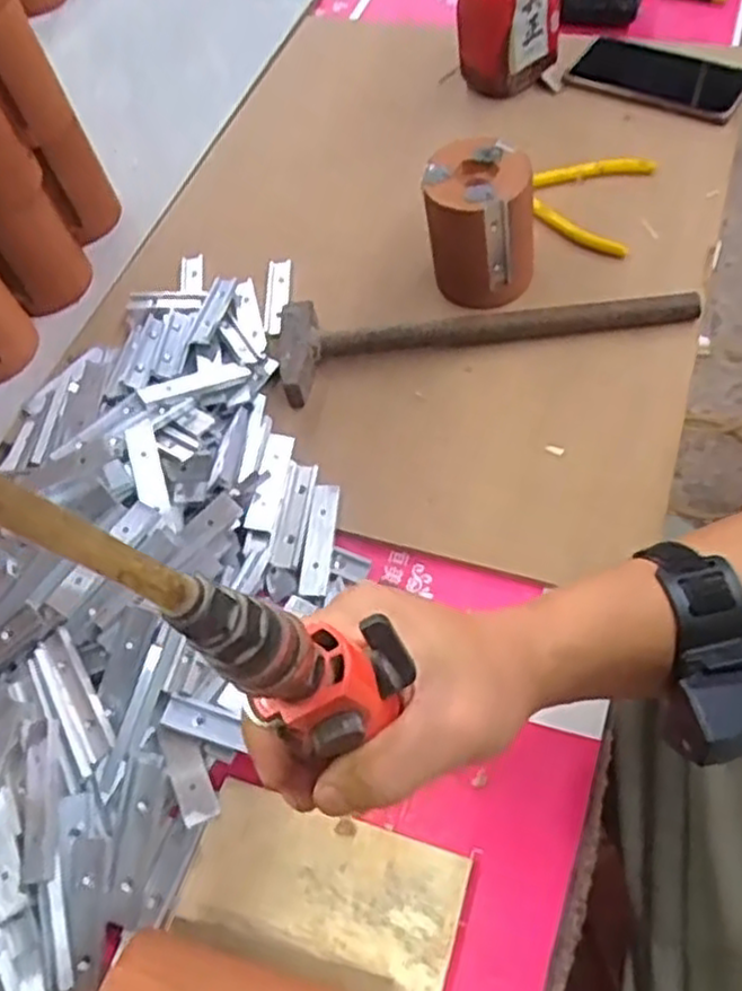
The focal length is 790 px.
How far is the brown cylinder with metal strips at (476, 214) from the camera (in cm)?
60.6
